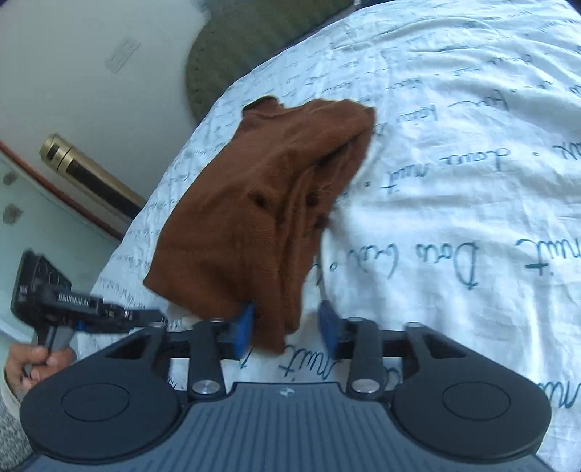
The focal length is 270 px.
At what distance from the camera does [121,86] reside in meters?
0.911

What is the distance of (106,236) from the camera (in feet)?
4.061

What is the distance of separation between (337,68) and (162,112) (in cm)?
98.8

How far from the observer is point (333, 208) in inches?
8.07

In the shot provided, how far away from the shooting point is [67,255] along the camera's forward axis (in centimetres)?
93.4

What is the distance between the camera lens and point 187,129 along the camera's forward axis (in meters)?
1.129

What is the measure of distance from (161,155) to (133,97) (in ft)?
1.059

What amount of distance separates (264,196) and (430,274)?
0.389 feet

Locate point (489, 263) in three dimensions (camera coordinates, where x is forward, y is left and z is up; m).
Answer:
(0.107, -0.101, -0.011)

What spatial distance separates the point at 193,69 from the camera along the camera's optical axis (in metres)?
0.942

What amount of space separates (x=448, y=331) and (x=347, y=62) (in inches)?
16.14

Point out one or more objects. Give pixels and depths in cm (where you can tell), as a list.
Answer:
- green cushion (254, 40): 92.9 cm
- garment (254, 203)

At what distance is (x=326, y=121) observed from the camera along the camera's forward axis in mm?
209

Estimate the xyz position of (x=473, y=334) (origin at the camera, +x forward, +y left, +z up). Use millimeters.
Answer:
(97, -86, -42)

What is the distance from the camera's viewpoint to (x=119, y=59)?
0.831m

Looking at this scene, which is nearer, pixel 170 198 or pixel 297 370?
pixel 297 370

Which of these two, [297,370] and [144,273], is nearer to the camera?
[297,370]

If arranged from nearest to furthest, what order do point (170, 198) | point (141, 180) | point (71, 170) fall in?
point (170, 198), point (71, 170), point (141, 180)
